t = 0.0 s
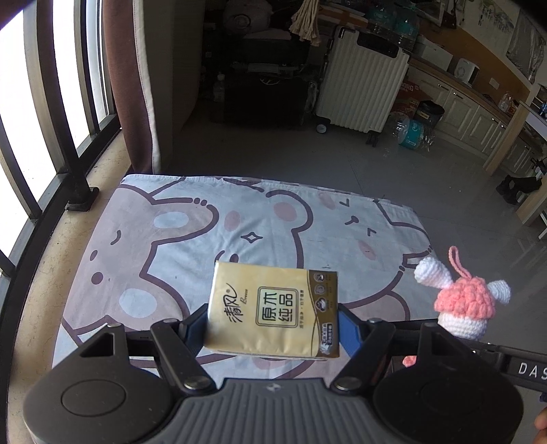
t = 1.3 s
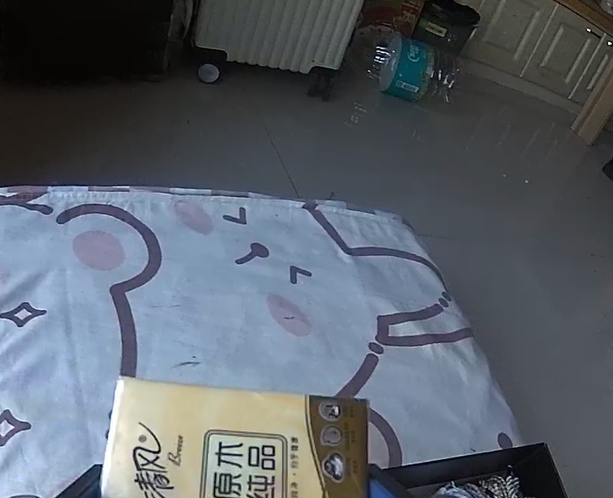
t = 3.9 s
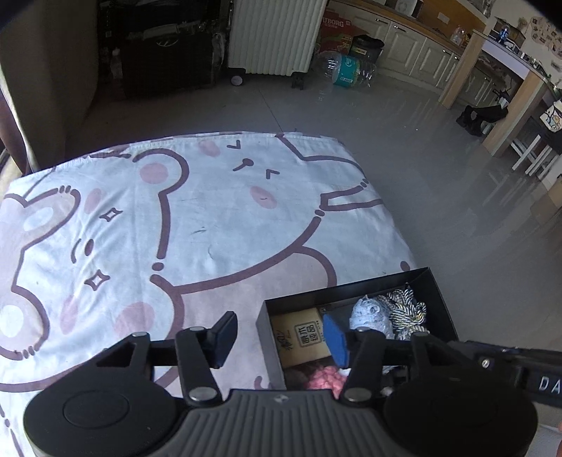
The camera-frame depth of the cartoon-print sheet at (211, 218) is 13.1 inches.
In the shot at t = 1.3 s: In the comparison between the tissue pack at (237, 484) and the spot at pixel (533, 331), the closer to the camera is the tissue pack at (237, 484).
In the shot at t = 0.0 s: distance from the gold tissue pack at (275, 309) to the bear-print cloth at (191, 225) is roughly 13.9 inches
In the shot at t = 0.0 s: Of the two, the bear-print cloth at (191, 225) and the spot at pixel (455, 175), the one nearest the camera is the bear-print cloth at (191, 225).
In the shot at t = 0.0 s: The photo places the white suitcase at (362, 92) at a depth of 36.5 inches.
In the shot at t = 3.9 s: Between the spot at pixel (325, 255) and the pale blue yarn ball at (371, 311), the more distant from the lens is the spot at pixel (325, 255).
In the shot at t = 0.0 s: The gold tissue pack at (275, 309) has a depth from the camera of 5.1 inches.
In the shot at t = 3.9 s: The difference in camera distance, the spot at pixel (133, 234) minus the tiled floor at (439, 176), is -21.3 inches.
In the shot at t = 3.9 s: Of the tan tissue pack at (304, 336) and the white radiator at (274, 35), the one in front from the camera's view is the tan tissue pack.
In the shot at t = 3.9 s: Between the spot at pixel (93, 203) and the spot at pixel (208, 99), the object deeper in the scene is the spot at pixel (208, 99).
